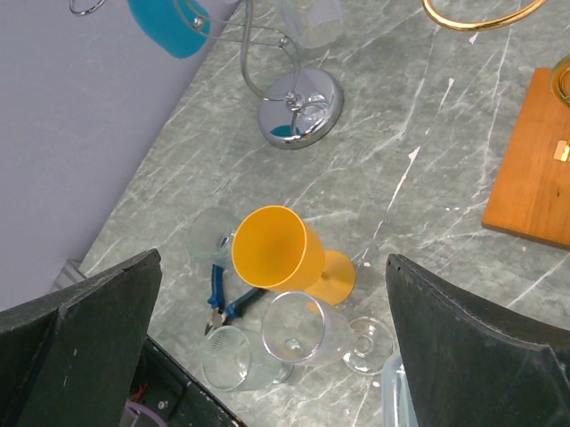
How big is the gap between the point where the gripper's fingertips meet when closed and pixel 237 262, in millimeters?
251

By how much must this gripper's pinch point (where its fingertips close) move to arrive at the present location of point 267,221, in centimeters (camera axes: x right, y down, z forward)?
(-1.3, -0.9, 26.5)

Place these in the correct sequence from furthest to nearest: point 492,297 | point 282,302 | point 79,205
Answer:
1. point 79,205
2. point 492,297
3. point 282,302

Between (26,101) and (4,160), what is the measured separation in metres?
0.102

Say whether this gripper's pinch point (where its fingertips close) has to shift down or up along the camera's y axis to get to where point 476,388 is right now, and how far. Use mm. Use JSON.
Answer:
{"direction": "down", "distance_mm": 17}

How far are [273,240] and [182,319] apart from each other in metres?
0.260

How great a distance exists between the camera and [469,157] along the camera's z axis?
0.490 metres

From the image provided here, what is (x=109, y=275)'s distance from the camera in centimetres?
11.1

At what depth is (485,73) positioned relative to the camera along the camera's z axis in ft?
1.707

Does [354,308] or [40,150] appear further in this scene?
[40,150]

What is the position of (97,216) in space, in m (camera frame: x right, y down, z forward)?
(-0.380, 0.006, 0.781)

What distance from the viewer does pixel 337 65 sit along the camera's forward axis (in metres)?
0.641

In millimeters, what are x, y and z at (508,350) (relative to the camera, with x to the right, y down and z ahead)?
(39, 24, 66)

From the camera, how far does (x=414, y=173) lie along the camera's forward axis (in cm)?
51.5

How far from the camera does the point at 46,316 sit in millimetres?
82

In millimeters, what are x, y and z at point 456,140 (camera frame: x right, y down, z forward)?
(226, -96, 506)

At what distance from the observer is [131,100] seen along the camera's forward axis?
0.749 m

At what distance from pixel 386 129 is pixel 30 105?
0.566 meters

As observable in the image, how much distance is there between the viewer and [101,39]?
0.668m

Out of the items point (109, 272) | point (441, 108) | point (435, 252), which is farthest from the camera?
point (441, 108)

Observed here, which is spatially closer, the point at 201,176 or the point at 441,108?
the point at 441,108

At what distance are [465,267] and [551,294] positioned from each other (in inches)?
3.41

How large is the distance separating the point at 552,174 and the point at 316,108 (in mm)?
330

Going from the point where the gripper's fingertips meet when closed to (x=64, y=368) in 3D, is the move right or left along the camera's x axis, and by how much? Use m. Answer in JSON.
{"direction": "left", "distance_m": 0.044}

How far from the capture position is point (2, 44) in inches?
22.32

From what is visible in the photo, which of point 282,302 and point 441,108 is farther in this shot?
point 441,108

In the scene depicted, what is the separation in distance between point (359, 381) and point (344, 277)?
124 mm
